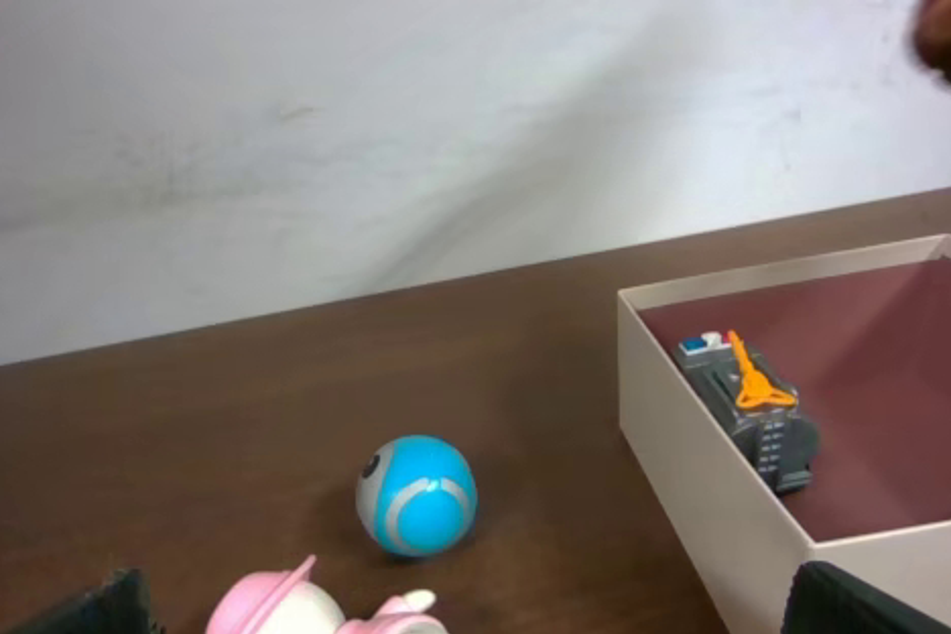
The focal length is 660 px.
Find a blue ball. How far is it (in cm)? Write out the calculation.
Pixel: (415, 480)
Edges: (417, 435), (417, 555)
Size in the image = 555 − 435 = 120 px
True size ≈ 5.6 cm
Distance from the camera = focal length × true size / size in the image = 660 × 5.6 / 120 = 30.8 cm
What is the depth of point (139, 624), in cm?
9.0
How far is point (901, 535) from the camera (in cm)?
20.2
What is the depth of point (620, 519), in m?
0.342
